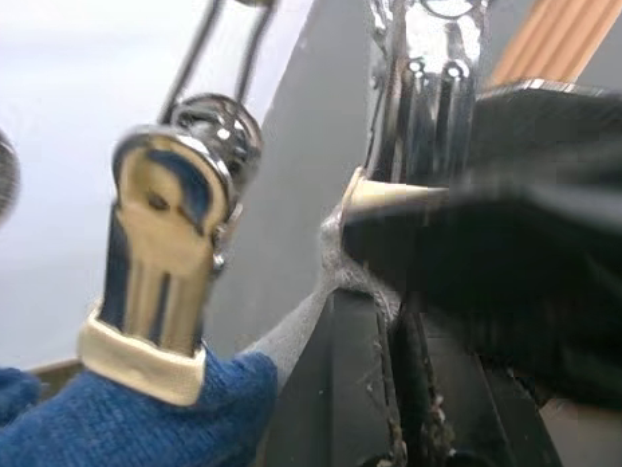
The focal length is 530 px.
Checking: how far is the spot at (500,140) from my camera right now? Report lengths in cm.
8.2

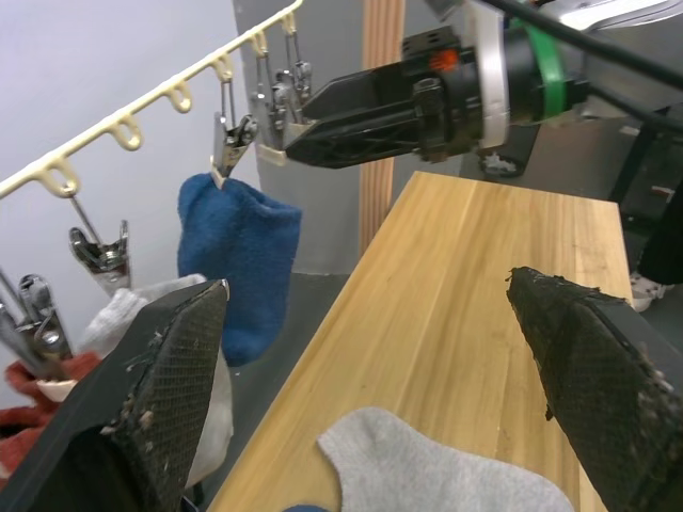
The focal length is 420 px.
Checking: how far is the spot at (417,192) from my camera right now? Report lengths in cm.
60.4

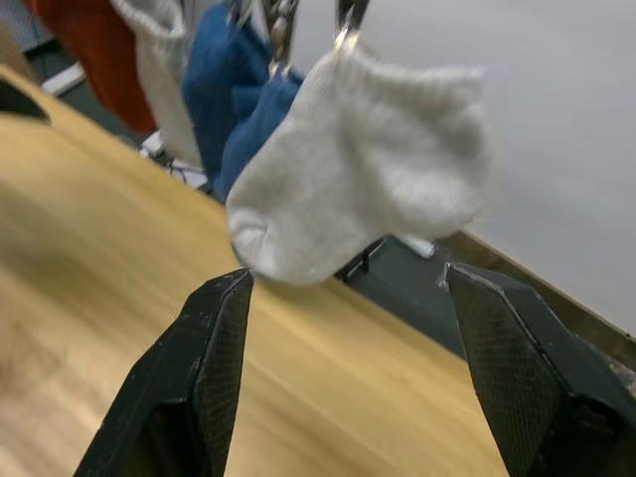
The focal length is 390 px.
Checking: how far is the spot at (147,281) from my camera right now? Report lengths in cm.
31.1

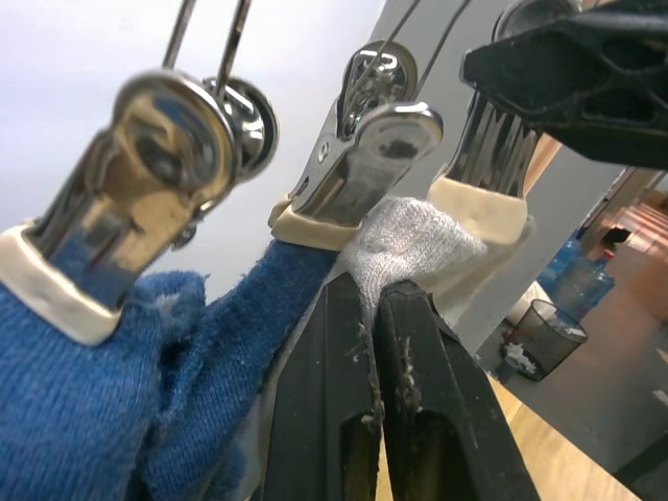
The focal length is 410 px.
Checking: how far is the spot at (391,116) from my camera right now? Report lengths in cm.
7.9

